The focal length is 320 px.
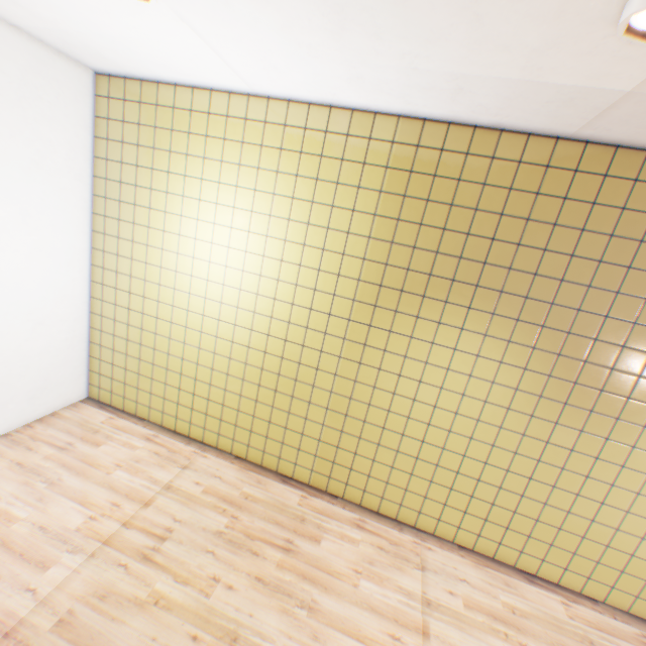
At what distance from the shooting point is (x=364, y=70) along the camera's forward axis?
8.00 ft

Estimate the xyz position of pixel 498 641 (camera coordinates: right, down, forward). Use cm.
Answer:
(160, 292, 296)

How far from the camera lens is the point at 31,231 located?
3680mm

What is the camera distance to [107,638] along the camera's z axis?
241cm

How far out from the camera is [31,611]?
8.08 ft

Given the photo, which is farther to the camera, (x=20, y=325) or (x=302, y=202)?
(x=20, y=325)

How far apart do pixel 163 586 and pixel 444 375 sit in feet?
10.8

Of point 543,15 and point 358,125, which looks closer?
point 543,15

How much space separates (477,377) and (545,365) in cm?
63

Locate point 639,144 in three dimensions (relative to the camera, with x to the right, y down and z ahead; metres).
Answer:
(2.59, -1.46, 2.64)

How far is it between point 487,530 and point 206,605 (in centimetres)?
306

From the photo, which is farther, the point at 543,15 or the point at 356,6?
the point at 356,6

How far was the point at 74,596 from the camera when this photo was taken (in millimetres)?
2609

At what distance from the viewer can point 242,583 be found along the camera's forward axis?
296 cm

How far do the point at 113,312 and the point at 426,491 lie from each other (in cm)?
476

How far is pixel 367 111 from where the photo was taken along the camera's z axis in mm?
3180

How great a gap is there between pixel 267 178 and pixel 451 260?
7.11ft

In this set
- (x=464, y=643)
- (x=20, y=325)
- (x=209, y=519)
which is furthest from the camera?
(x=20, y=325)

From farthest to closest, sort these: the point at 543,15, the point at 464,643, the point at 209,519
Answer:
1. the point at 209,519
2. the point at 464,643
3. the point at 543,15

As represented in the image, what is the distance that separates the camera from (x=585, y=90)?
6.82 feet

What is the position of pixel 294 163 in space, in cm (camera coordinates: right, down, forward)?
(-31, -172, 347)

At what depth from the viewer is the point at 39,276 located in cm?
389

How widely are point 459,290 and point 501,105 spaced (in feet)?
5.14
